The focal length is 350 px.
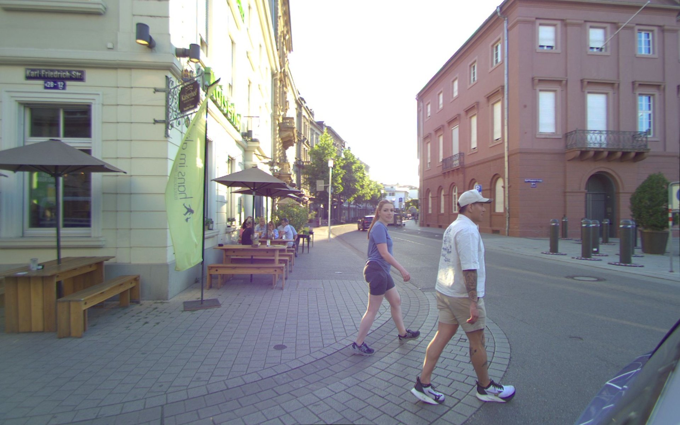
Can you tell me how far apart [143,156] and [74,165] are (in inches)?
60.2

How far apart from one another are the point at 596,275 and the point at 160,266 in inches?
370

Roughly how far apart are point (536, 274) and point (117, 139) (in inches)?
370

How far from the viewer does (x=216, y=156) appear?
9.57m

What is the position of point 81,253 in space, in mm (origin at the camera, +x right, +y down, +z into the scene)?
(-4342, 744, 6025)

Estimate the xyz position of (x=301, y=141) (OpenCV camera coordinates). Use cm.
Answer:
(-484, -929, 5060)

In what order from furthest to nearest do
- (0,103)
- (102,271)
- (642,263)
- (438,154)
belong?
(438,154), (642,263), (0,103), (102,271)

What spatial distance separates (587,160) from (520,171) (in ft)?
13.5

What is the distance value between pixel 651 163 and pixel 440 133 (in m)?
13.6

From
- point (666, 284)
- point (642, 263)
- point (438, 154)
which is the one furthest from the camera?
point (438, 154)

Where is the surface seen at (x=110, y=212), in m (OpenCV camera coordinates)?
(-3.88, 0.07, 6.07)

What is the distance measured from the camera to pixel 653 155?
21836 millimetres

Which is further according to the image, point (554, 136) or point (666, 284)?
point (554, 136)

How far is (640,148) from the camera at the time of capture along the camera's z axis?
20.7 metres

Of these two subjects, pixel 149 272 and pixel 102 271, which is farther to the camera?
pixel 149 272

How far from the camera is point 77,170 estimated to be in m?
5.61

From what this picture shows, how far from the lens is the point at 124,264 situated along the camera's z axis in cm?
601

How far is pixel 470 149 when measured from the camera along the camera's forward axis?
27441 millimetres

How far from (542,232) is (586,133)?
6.56m

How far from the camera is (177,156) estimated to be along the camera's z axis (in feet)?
16.6

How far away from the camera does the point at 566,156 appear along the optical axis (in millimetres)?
21329

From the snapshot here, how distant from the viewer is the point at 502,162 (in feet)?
76.1

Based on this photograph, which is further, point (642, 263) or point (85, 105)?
point (642, 263)
